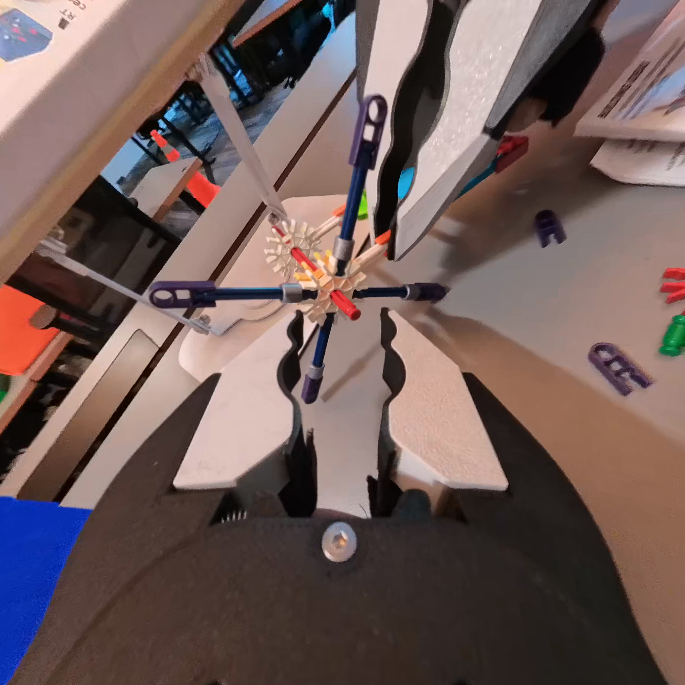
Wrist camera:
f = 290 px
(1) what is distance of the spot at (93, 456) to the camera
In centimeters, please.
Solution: That's 31.1 cm.
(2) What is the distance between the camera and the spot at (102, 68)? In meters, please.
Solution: It's 0.127 m away.
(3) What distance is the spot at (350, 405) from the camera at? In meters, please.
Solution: 0.186 m.
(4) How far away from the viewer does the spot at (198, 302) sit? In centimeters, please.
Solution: 11.0 cm or so.
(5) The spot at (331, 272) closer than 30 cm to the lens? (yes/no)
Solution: Yes
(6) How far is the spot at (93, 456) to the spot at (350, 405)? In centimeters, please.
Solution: Somewhere around 31.3 cm.
